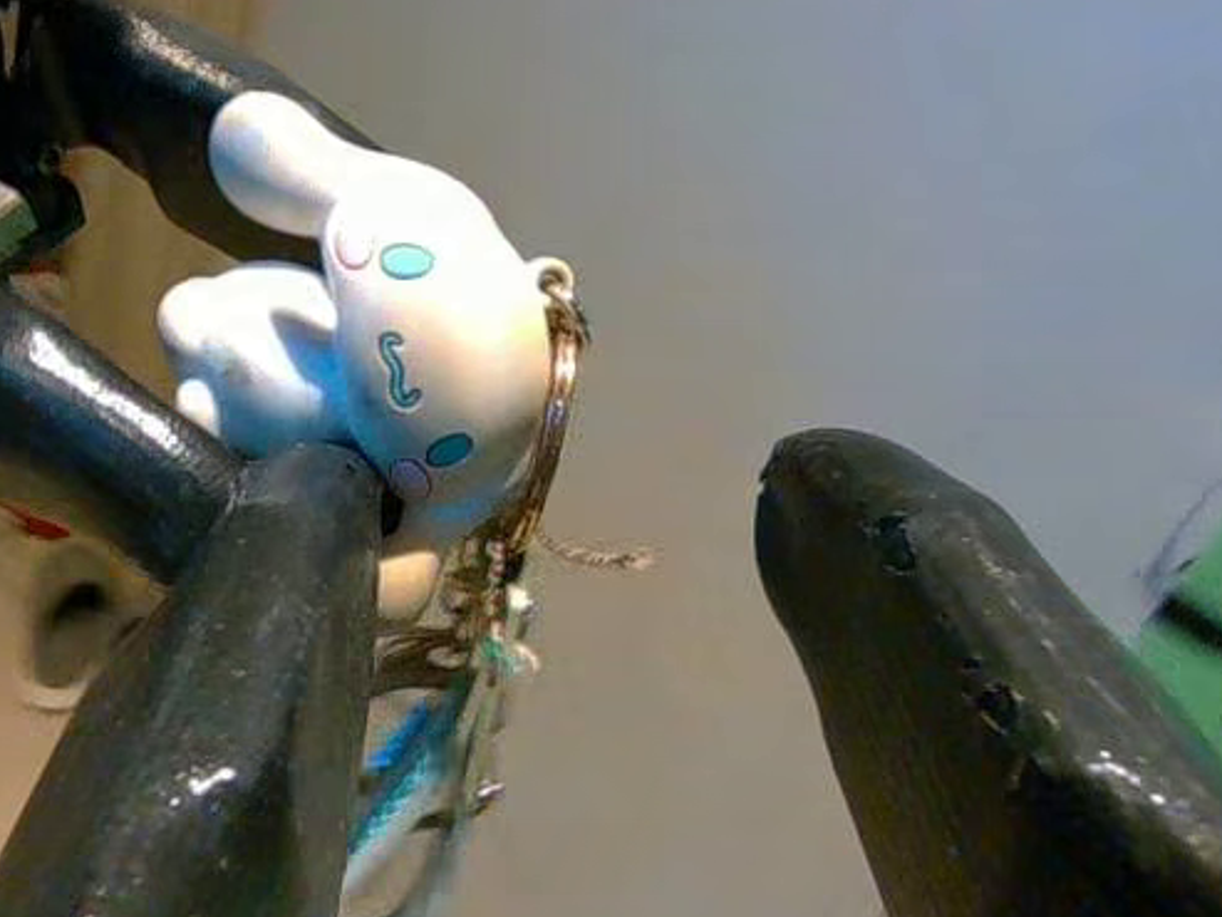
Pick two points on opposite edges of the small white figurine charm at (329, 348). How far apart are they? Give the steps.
True size: about 3.5 cm
Edge pixels: (252, 453), (455, 180)
Size in the image = sqrt((455 - 252)^2 + (453 - 180)^2) = 340 px
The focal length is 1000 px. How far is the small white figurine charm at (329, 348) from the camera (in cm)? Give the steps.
Depth = focal length * true size / size in the image = 1000 * 3.5 / 340 = 10.3 cm
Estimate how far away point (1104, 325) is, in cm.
39.7
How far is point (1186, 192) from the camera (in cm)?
37.1
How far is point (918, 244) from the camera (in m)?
0.442
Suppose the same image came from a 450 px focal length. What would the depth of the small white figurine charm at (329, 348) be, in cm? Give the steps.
Depth = focal length * true size / size in the image = 450 * 3.5 / 340 = 4.6 cm
